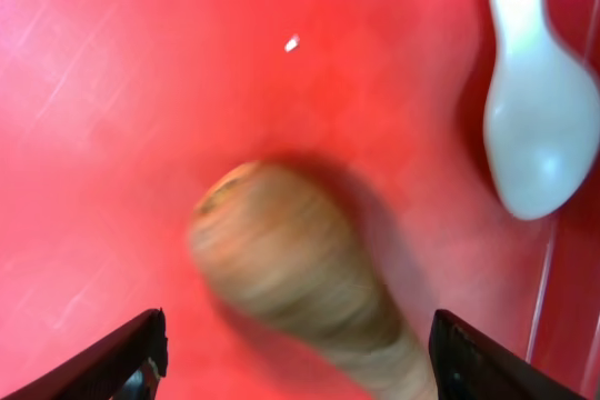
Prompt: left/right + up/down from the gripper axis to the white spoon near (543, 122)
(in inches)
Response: 3in to the right / 2in up.

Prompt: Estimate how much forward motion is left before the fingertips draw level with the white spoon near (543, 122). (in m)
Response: 0.03m.

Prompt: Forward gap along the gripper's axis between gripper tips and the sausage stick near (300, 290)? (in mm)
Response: 17mm.

